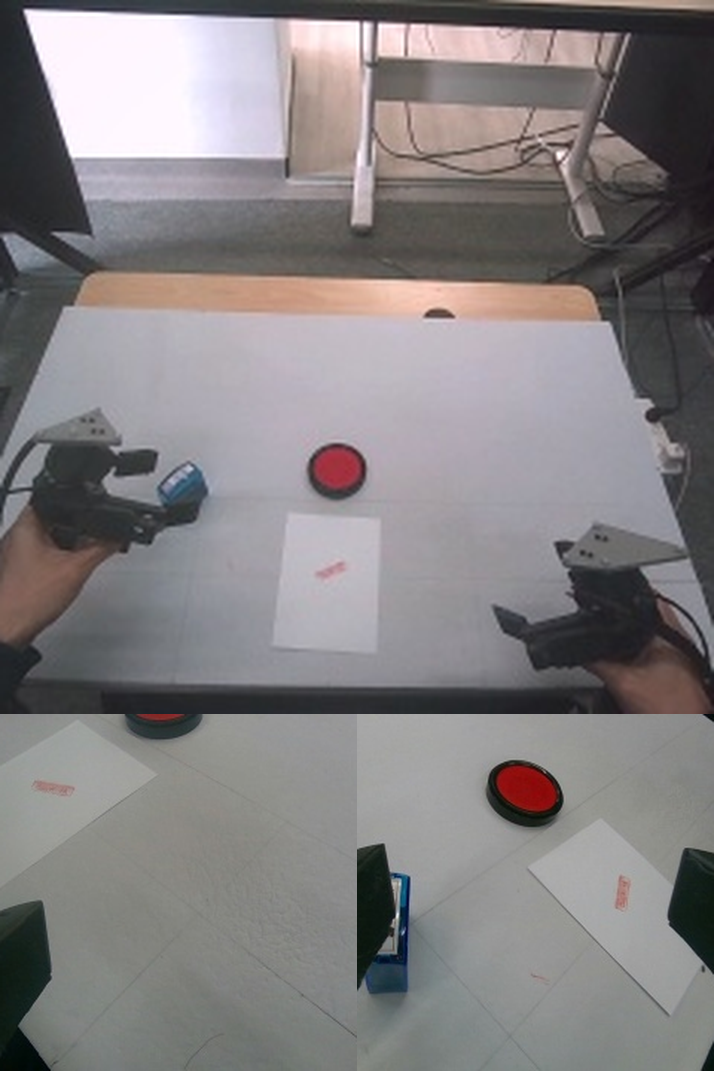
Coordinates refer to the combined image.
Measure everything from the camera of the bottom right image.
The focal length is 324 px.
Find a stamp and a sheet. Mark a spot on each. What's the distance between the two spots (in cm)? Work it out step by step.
Stamp: at (392, 963), depth ≈ 14.9 cm
Sheet: at (619, 915), depth ≈ 25.7 cm
Gap across the image ≈ 14.2 cm
Depth gap = 25.7 − 14.9 = 10.8 cm
Total distance = √(gap across the image² + depth gap²) = √(14.2² + 10.8²) = 17.8 cm
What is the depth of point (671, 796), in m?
0.362
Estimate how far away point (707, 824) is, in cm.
35.5
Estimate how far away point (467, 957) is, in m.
0.206
